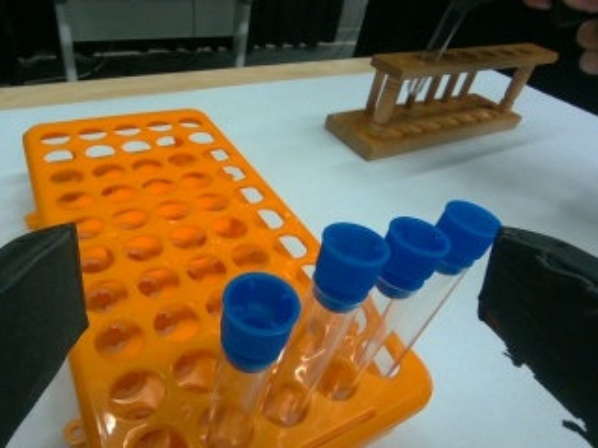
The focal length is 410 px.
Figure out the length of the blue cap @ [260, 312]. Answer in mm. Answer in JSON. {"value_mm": 20}
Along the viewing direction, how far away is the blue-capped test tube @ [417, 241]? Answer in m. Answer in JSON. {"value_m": 0.109}
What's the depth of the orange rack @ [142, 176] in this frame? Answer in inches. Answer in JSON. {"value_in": 9.2}
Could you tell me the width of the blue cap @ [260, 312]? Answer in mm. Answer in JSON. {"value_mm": 14}
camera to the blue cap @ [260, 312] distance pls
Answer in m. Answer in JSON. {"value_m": 0.088}
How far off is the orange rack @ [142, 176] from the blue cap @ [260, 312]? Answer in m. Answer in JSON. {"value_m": 0.165}
